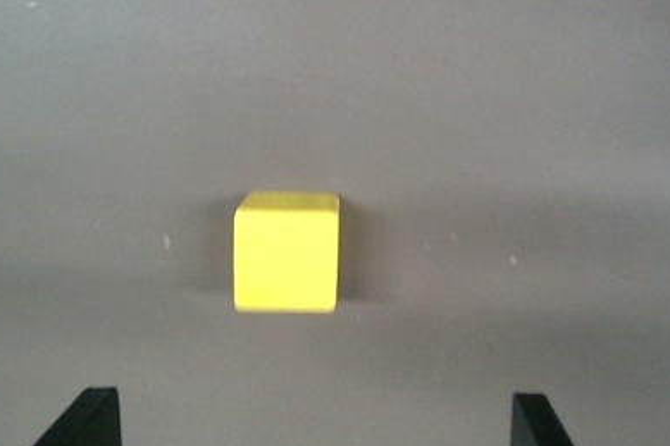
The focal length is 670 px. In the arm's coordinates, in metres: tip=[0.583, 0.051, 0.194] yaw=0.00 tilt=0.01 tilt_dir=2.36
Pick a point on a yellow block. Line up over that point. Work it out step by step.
Yellow block: pixel (286, 231)
Spot straight below the gripper: (345, 234)
Offset right in the picture ≈ -0.026 m
Offset up in the picture ≈ 0.013 m
Picture right, in the arm's axes = (cos(yaw), sin(yaw)) = (cos(0.00), sin(0.00)) = (1.000, 0.000)
Picture up, in the arm's axes = (-sin(yaw), cos(yaw)) = (0.000, 1.000)
Move = offset right × picture right + offset up × picture up = -0.026 × (1.000, 0.000) + 0.013 × (0.000, 1.000) = (-0.026, 0.013) m
Goal = tip + move = (0.583, 0.051) + (-0.026, 0.013) = (0.557, 0.064) m
Distance to move = √((-0.026)² + 0.013²) = 0.029 m
Lined up to begin with (within 0.02 m)? 0.029 ≥ 0.02, so no
